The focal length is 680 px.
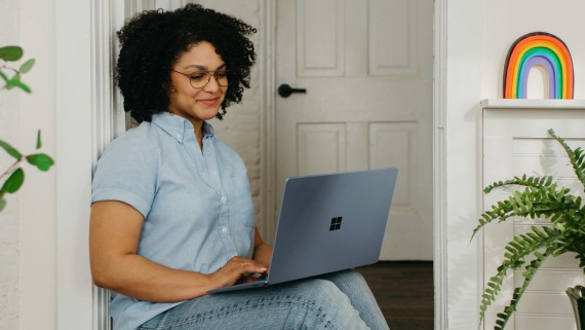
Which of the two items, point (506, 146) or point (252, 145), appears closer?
point (506, 146)

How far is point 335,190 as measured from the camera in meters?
1.43

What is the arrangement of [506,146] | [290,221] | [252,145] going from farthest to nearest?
[252,145] > [506,146] > [290,221]

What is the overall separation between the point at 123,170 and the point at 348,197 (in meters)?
0.51

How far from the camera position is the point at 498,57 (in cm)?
174

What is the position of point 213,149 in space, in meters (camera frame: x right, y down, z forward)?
(-0.20, -0.04, 1.77)

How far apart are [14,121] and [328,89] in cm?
201

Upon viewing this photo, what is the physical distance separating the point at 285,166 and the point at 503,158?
1.99 meters

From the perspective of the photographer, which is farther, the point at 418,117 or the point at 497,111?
the point at 418,117

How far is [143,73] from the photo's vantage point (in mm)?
1722

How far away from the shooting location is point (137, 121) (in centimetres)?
192

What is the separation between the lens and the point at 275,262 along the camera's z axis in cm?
140

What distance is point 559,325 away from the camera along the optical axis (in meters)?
1.69

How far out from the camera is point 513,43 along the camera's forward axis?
1.72 m

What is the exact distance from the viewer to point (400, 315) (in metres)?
2.52

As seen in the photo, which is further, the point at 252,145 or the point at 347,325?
the point at 252,145

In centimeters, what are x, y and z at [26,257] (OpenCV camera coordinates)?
(-69, 24, 181)

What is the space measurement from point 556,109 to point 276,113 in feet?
6.72

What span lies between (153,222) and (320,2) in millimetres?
2194

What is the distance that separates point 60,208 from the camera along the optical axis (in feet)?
5.84

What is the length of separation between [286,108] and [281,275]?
86.6 inches

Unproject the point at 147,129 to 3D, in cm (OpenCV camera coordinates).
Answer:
(-36, -9, 170)

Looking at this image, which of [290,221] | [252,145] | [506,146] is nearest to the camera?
[290,221]
